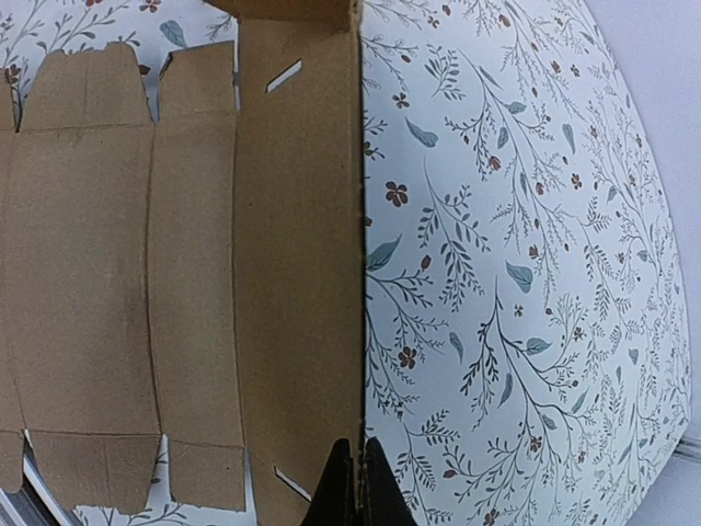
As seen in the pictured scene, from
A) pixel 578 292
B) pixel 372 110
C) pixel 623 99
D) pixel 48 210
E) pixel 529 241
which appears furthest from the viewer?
pixel 623 99

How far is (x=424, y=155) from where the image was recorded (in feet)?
0.805

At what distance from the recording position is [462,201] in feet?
0.834

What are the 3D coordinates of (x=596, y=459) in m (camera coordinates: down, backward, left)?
(0.218, -0.309, -0.267)

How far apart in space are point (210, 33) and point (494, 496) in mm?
406

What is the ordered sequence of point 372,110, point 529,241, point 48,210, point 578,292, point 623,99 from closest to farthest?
point 48,210 < point 372,110 < point 529,241 < point 578,292 < point 623,99

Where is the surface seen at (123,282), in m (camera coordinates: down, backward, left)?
(0.011, -0.166, 0.117)

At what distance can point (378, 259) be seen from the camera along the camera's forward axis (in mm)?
229

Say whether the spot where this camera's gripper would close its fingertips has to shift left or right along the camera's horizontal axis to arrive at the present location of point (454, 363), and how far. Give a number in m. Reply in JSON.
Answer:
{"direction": "right", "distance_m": 0.069}

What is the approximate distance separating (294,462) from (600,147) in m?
0.408

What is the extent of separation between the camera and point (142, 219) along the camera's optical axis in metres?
0.171

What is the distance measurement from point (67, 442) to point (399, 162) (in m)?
0.264

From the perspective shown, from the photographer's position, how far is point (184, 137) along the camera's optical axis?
0.583ft

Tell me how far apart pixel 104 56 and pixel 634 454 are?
2.158ft

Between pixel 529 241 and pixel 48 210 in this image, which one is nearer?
pixel 48 210

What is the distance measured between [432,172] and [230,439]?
20.9 centimetres

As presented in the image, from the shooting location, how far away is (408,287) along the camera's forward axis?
0.234m

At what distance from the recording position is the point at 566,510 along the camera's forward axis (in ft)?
0.955

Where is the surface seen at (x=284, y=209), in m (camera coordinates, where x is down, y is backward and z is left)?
(-0.019, -0.134, 0.025)

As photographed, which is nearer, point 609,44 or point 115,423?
point 115,423

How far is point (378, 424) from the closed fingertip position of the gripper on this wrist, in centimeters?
14.0

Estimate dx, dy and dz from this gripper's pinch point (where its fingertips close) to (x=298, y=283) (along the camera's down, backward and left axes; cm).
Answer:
(-4.5, -3.2, 1.9)

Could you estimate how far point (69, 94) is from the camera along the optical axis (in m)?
0.151

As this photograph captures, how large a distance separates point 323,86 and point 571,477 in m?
0.404

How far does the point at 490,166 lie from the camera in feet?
0.873

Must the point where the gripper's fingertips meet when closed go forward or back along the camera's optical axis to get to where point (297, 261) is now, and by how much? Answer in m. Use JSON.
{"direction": "forward", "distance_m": 0.032}

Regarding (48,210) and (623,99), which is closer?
(48,210)
